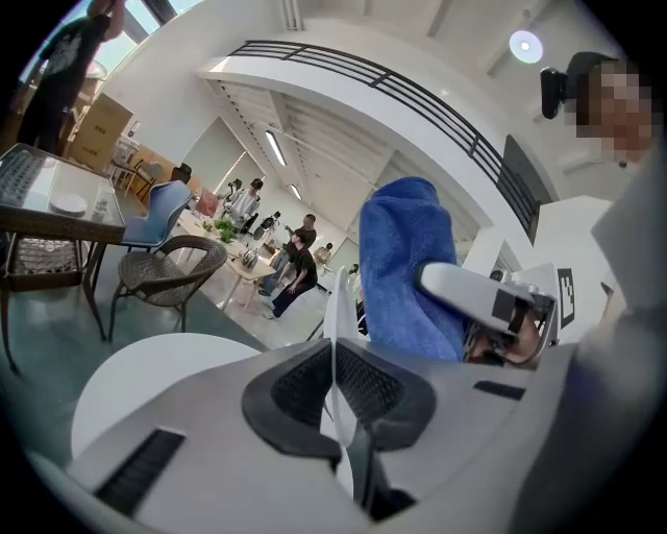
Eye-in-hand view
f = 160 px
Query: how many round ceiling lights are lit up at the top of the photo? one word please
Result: one
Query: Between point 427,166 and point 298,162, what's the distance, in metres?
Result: approximately 3.41 m
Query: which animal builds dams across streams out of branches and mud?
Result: beavers build dams from branches and mud.
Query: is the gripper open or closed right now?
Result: the gripper looks closed, with its black jaws nearly together around a thin white object.
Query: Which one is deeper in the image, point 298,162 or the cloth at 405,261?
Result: point 298,162
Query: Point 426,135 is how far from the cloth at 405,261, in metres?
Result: approximately 1.95 m
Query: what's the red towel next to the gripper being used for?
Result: the towel is blue, not red
